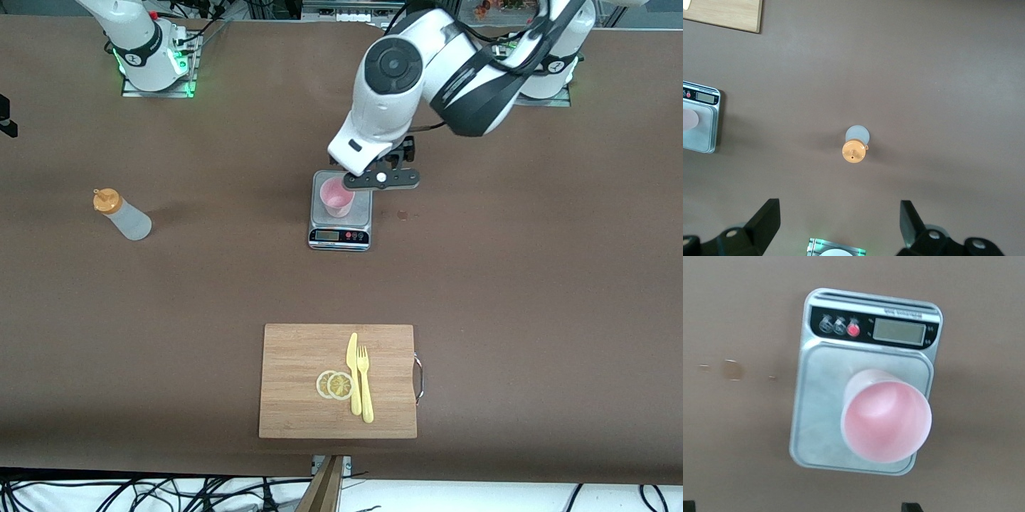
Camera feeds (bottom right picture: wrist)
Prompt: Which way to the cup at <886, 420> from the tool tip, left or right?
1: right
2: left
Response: 1

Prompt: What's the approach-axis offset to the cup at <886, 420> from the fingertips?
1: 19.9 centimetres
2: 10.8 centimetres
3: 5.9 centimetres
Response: 1

